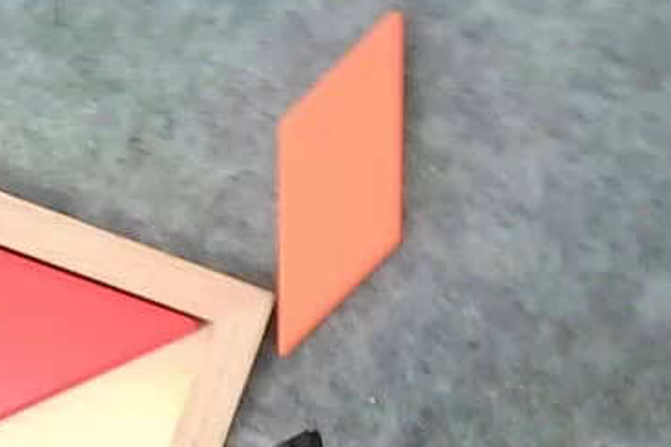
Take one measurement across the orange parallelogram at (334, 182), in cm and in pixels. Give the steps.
Actual size ~ 2.8 cm
Edge pixels: (277, 182), (403, 184)
Size in pixels = sqrt((403 - 277)**2 + (184 - 182)**2) = 126 px
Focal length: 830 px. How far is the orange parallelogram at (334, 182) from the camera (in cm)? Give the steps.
Depth = focal length * actual size / size in pixels = 830 * 2.8 / 126 = 18.4 cm
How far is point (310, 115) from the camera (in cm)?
17.8
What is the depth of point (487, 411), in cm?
18.8
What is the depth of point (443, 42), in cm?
18.4
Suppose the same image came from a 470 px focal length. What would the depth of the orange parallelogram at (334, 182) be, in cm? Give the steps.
Depth = focal length * actual size / size in pixels = 470 * 2.8 / 126 = 10.4 cm
